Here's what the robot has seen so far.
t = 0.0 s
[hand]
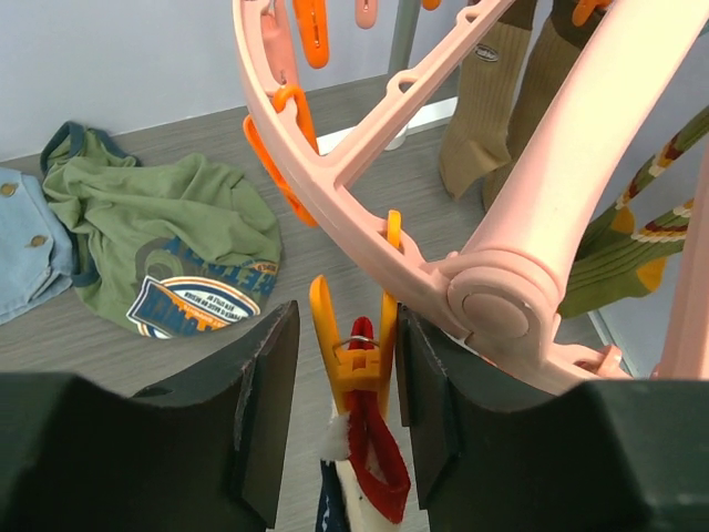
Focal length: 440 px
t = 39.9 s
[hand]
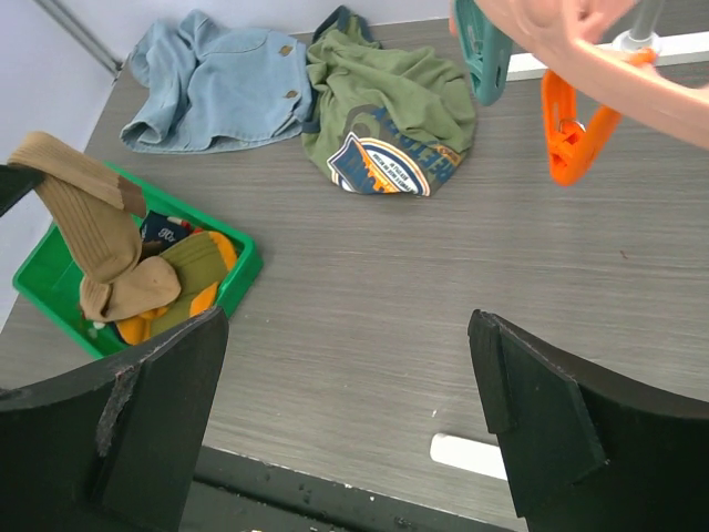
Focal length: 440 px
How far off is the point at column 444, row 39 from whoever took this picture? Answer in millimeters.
679 millimeters
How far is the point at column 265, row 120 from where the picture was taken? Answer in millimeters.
716 millimeters
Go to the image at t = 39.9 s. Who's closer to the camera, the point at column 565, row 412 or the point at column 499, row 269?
the point at column 565, row 412
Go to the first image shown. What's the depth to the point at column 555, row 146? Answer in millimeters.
126 millimeters
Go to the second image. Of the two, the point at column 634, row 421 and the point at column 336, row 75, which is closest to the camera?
the point at column 634, row 421
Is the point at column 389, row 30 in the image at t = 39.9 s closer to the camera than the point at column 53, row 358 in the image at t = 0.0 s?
no
